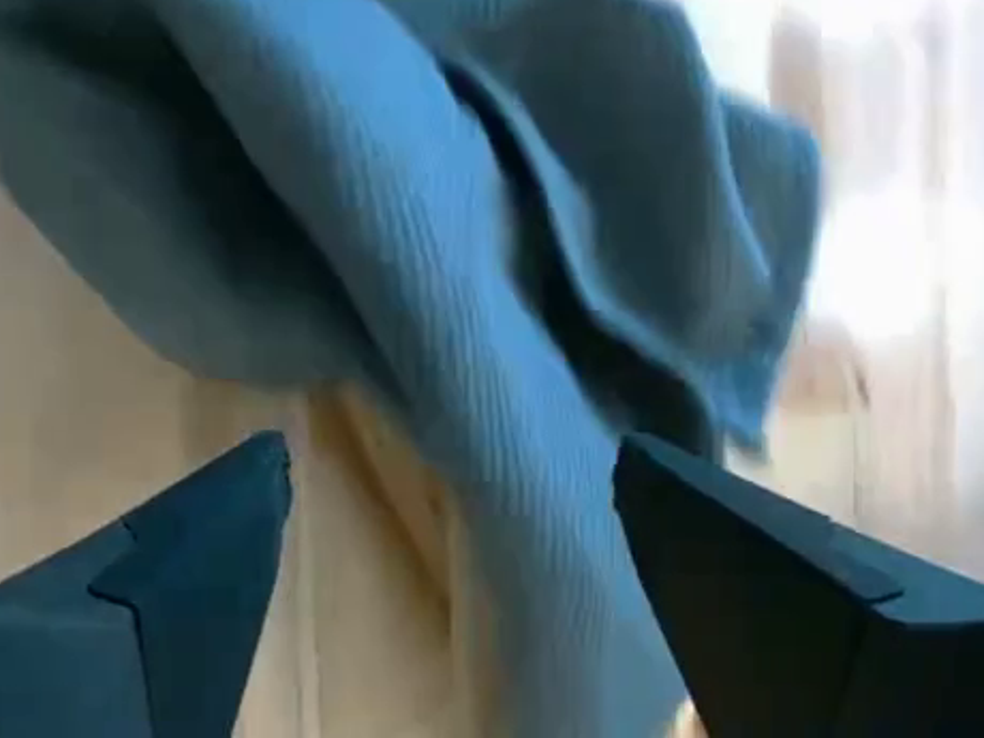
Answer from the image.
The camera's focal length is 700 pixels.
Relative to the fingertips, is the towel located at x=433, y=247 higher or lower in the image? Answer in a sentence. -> In the image, the towel located at x=433, y=247 appears higher than the fingertips.
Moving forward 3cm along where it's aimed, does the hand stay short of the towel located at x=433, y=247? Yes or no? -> yes
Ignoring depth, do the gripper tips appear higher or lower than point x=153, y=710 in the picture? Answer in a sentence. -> In the picture, the gripper tips appear higher than point x=153, y=710.
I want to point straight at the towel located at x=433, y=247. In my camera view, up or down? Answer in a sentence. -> It has to go up to point at the towel located at x=433, y=247.
